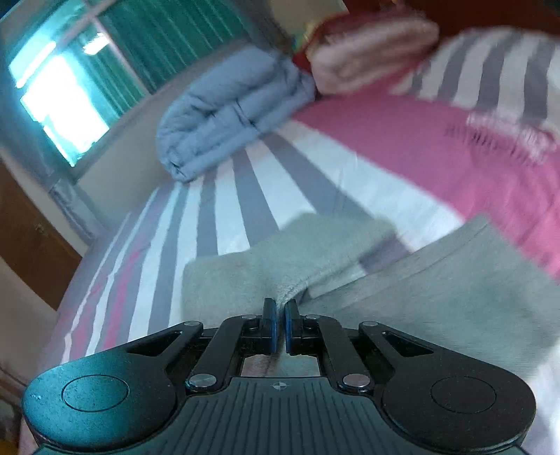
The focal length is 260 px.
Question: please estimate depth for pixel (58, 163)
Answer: 134.2 cm.

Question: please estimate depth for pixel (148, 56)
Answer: 134.0 cm.

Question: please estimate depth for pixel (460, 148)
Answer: 29.5 cm.

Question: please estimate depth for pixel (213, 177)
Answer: 70.7 cm.

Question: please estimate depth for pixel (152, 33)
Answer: 124.3 cm.

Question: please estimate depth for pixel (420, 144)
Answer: 34.8 cm.

